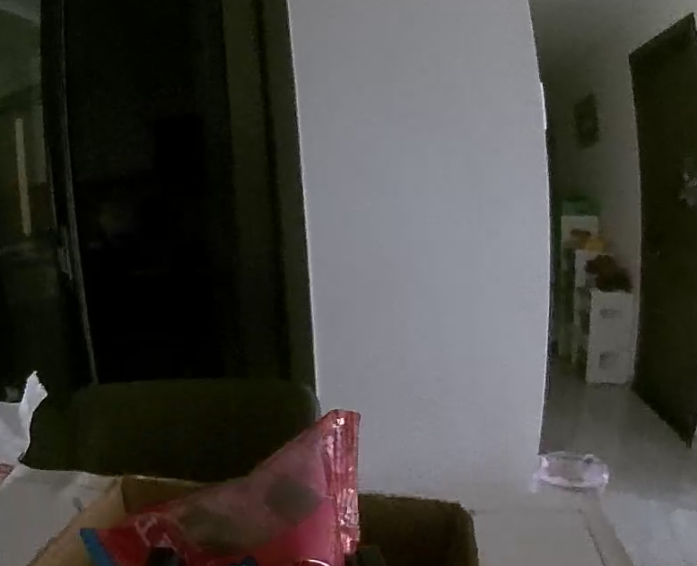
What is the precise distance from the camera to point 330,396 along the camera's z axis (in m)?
1.39

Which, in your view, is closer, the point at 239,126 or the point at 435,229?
the point at 435,229

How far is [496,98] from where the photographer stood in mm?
1258

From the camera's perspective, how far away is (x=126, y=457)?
67.5 cm

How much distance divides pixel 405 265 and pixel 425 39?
1.860 ft

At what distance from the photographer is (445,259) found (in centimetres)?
132.0

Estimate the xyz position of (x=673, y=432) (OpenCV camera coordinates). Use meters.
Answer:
(1.731, 0.661, 2.474)

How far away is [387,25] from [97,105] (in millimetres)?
875

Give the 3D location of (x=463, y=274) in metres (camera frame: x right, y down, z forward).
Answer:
(0.276, -0.026, 1.320)

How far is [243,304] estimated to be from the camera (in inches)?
60.64

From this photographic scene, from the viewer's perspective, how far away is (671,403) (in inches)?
101.68

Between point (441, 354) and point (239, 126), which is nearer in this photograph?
point (441, 354)

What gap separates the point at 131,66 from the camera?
1487 mm

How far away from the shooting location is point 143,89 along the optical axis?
1.50 meters

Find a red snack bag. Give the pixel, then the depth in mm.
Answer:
[256,549], 99 mm

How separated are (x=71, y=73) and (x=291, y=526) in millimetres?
1770

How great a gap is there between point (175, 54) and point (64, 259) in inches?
27.87
